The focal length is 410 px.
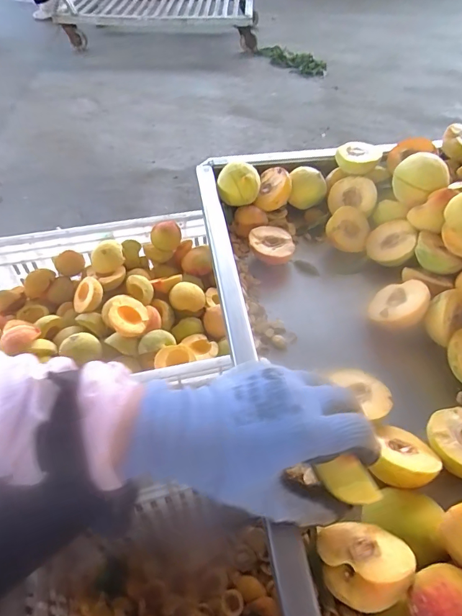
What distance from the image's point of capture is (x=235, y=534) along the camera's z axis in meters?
0.65

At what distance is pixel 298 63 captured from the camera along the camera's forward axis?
2.05 meters

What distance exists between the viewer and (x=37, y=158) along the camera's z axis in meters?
1.52

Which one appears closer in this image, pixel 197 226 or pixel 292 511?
pixel 292 511

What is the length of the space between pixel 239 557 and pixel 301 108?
1693 mm

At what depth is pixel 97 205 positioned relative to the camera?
1374 mm

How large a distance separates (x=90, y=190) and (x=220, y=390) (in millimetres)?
1302

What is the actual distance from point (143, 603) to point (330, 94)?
6.498 feet

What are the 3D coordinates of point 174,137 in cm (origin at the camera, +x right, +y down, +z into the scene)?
(-22.5, -68.1, 164.0)

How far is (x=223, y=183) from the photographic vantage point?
53.4cm

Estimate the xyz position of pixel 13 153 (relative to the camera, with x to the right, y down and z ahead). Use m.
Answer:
(-0.828, -0.591, 1.565)

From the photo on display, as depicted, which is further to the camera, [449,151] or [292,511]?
[449,151]

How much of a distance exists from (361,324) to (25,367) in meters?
0.33

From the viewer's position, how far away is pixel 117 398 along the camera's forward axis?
242mm

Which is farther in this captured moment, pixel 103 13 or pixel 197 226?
pixel 103 13

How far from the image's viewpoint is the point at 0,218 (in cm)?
130.5

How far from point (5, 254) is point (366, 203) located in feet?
2.13

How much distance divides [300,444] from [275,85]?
1991mm

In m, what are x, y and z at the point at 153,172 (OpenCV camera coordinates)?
(-0.271, -0.474, 1.441)

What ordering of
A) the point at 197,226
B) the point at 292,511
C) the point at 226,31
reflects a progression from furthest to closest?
the point at 226,31, the point at 197,226, the point at 292,511

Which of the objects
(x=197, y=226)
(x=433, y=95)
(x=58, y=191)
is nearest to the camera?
(x=197, y=226)

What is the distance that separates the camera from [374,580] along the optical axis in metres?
0.24

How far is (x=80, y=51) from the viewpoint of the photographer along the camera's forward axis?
2393 mm
